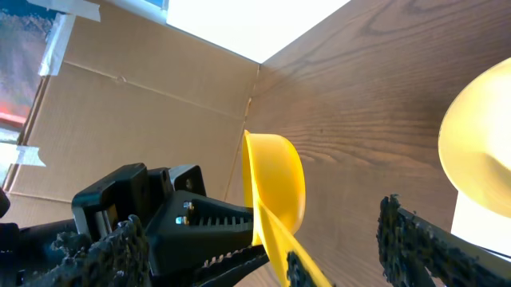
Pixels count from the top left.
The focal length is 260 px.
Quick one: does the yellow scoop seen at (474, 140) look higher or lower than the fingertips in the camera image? The yellow scoop seen at (474, 140) is higher in the camera image.
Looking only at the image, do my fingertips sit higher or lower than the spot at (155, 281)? In the image, the fingertips appear higher than the spot at (155, 281).
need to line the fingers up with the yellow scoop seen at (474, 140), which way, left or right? I'm going with right.
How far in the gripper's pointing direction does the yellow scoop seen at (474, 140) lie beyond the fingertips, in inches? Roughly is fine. Close to 5 in.
